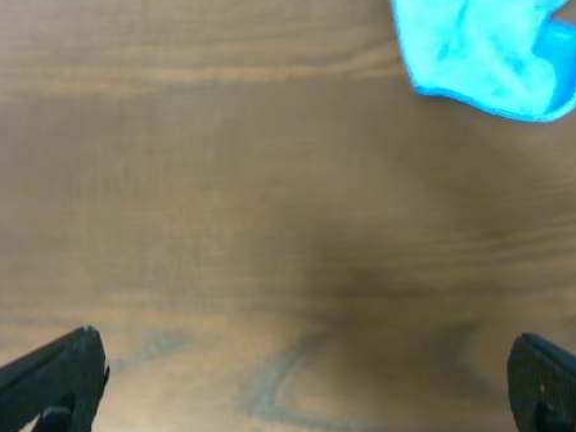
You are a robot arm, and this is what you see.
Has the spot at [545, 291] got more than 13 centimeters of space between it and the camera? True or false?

true

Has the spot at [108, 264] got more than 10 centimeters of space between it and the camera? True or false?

true

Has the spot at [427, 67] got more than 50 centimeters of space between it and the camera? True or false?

false

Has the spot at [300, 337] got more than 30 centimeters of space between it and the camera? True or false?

false

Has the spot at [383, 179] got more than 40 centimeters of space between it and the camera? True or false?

false

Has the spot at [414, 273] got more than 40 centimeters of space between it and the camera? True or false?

false

